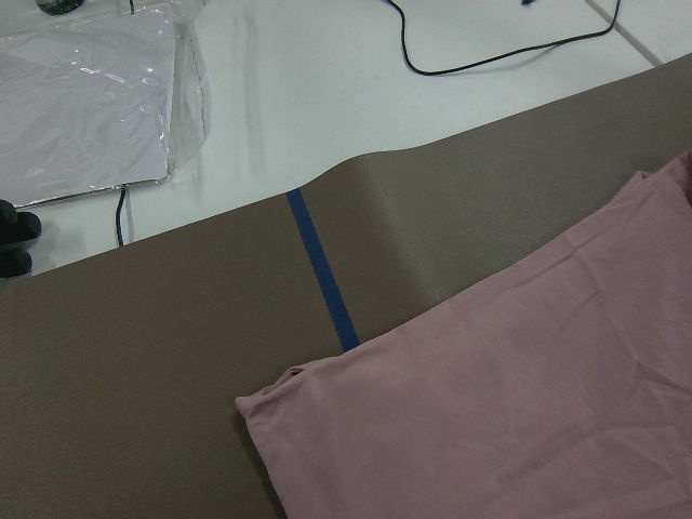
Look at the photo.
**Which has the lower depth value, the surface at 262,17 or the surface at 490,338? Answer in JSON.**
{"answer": "surface at 490,338"}

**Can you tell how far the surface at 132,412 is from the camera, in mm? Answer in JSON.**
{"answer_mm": 278}

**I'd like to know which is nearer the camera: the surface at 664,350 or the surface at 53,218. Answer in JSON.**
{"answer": "surface at 664,350"}

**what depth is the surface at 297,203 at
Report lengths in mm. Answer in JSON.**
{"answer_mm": 341}

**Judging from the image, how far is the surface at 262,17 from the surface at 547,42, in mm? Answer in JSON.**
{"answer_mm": 346}

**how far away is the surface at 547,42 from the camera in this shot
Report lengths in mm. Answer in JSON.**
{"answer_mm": 562}

